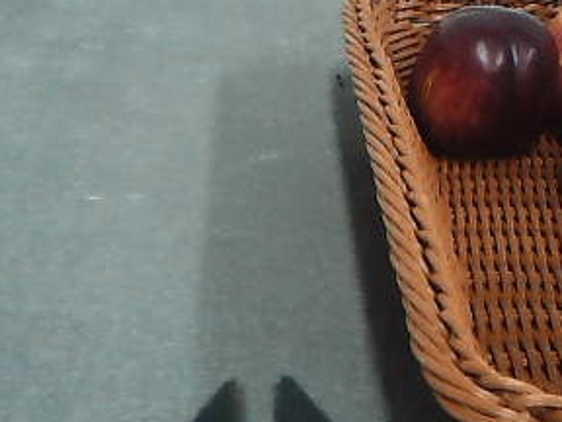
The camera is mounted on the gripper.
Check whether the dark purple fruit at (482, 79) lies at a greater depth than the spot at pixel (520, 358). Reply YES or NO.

YES.

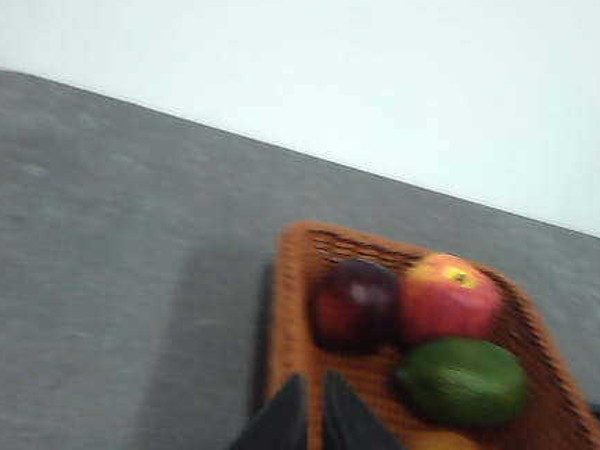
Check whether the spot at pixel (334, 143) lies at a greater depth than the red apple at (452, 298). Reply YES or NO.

YES.

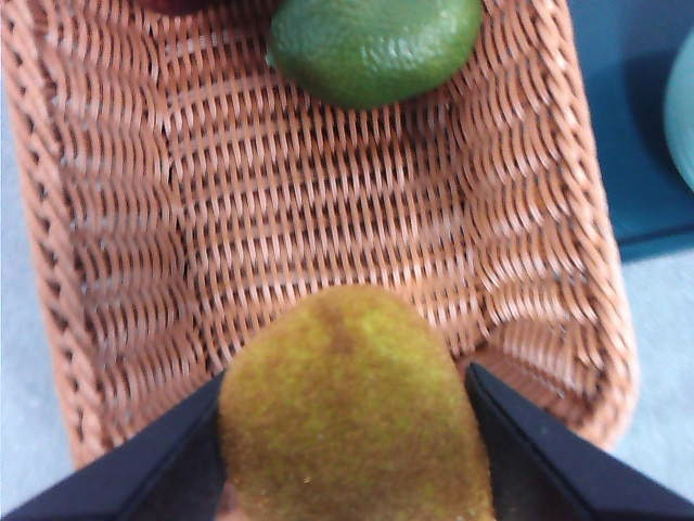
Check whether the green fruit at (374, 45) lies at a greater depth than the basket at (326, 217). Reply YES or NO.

NO.

